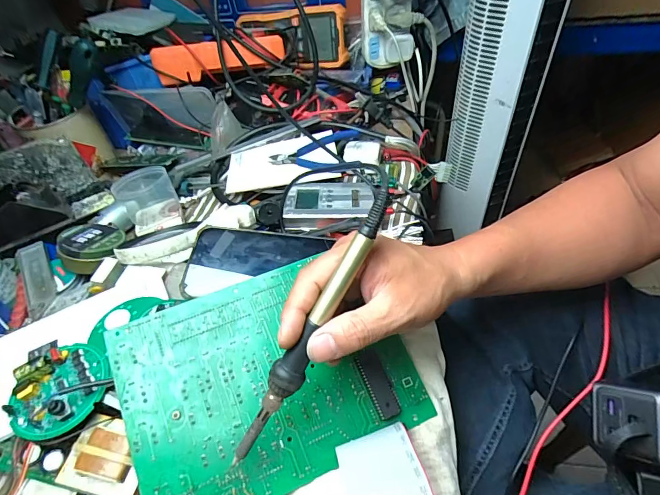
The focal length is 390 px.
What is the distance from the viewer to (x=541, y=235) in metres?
0.315

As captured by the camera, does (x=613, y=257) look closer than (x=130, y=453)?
No

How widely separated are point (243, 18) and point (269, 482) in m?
0.615

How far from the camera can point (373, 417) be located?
0.987 feet

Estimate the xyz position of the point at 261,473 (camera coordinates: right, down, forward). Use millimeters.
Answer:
(-49, 161, 277)

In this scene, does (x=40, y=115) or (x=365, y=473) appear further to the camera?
(x=40, y=115)

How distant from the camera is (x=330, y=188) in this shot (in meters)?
0.465

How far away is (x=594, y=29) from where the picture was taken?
2.284ft

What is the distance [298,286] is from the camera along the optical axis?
0.248 meters

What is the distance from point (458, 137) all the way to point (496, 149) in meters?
0.096

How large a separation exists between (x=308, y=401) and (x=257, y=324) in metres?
0.073

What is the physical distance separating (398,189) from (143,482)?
391 millimetres

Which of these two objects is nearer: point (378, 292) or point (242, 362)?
point (378, 292)

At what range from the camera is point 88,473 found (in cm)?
27.0

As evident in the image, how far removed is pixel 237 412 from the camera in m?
0.288

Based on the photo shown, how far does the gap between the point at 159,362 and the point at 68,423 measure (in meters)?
0.072

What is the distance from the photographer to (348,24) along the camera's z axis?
598 mm

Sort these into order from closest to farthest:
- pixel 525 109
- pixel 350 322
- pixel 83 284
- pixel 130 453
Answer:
1. pixel 350 322
2. pixel 130 453
3. pixel 83 284
4. pixel 525 109

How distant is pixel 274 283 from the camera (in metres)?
0.332

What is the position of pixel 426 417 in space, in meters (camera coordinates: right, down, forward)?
(0.076, 0.135, 0.307)

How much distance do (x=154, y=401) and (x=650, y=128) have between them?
4.950ft

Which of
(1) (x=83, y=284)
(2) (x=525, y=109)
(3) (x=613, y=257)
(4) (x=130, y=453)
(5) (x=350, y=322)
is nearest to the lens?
(5) (x=350, y=322)

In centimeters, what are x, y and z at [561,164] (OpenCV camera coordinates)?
(76.7, -27.6, 128.6)
